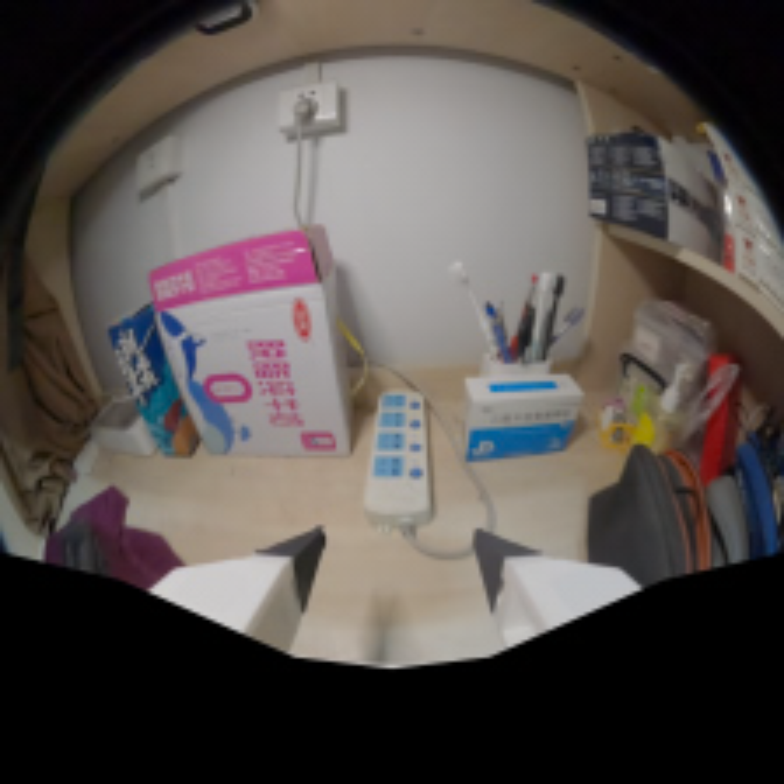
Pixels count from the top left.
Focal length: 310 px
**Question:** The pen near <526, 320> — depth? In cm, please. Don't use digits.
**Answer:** Thirty-three centimetres.

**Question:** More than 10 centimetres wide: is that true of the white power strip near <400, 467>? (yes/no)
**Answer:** No.

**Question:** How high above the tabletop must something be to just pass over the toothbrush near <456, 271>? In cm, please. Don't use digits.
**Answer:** Twenty-three centimetres.

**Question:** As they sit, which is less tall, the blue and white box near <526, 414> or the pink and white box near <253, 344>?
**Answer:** The blue and white box.

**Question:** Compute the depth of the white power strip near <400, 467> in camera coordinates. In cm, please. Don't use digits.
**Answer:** Thirty-three centimetres.

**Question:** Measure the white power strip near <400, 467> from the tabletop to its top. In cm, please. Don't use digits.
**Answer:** Four centimetres.

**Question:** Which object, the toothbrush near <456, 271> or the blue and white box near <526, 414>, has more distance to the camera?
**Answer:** The blue and white box.

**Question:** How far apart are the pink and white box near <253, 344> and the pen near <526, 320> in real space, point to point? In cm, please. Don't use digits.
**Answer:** Thirty-one centimetres.

